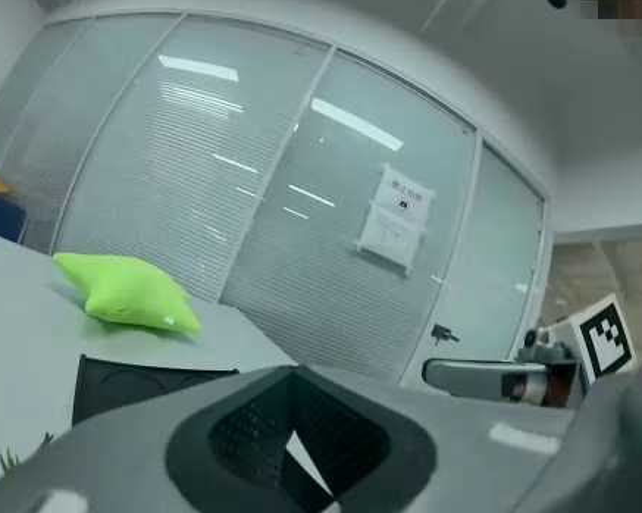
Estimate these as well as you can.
Of the container at 132,385 and the surface at 276,271, the camera is closer to the container at 132,385.
The range from the camera to the surface at 251,315 is 98.9 cm.
The depth of the surface at 365,315 is 109.6 cm.
distance from the container at 132,385 to the surface at 251,315 is roughly 81.2 cm
